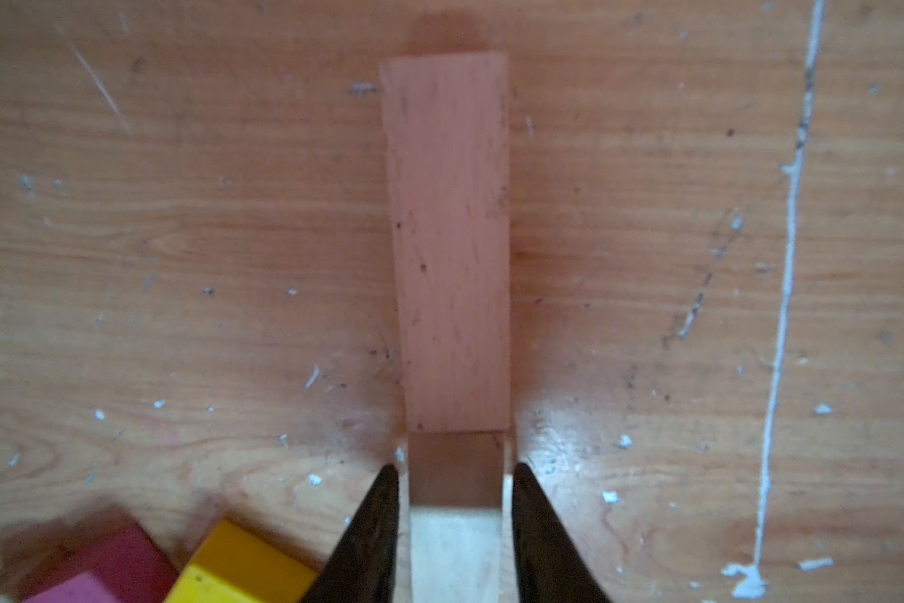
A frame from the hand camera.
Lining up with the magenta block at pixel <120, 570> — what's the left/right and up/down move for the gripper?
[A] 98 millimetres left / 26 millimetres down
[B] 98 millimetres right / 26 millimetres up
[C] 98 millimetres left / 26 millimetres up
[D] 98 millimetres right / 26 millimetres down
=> [A] 98 millimetres left / 26 millimetres down
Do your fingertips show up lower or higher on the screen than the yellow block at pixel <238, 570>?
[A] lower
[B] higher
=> [B] higher
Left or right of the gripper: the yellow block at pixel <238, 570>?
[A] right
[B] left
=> [B] left
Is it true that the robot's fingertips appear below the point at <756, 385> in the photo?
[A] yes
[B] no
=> [A] yes
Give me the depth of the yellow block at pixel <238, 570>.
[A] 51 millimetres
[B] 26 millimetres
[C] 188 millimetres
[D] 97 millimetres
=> [D] 97 millimetres
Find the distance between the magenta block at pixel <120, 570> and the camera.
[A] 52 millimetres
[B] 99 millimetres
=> [B] 99 millimetres
